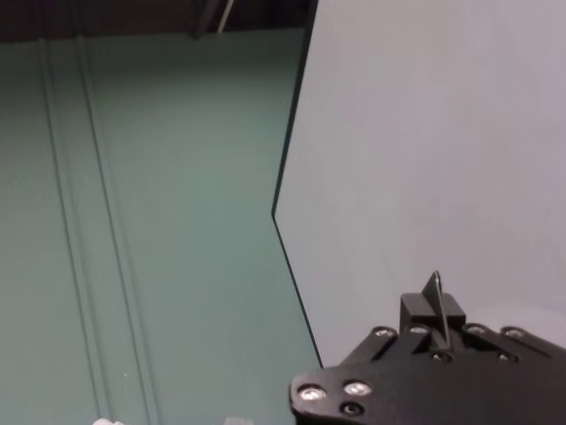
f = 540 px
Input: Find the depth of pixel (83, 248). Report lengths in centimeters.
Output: 152.3 cm
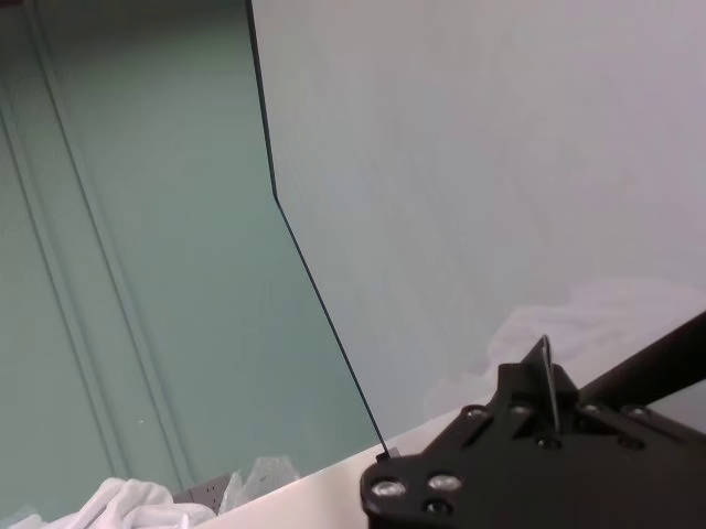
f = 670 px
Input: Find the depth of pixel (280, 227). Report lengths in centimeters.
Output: 160.2 cm
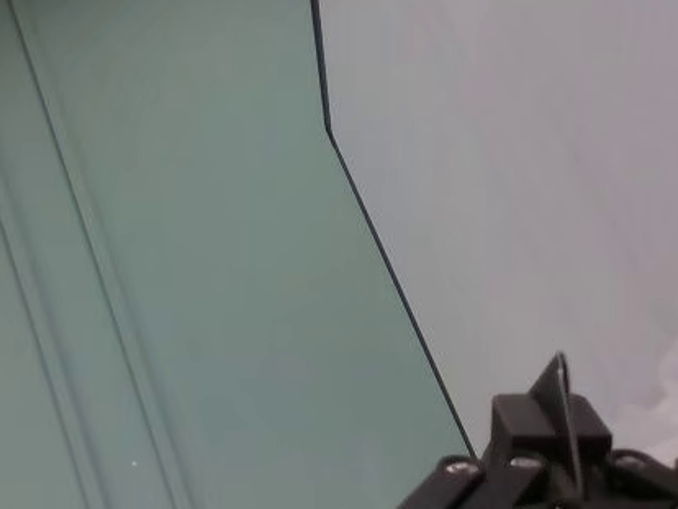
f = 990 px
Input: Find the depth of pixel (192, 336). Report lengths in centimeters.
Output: 147.7 cm
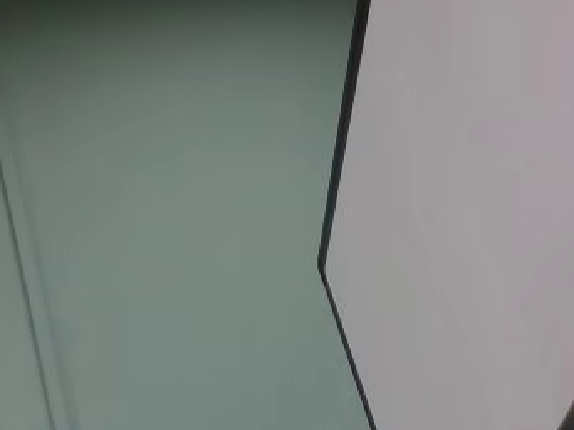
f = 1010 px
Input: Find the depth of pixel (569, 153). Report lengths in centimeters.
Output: 41.0 cm
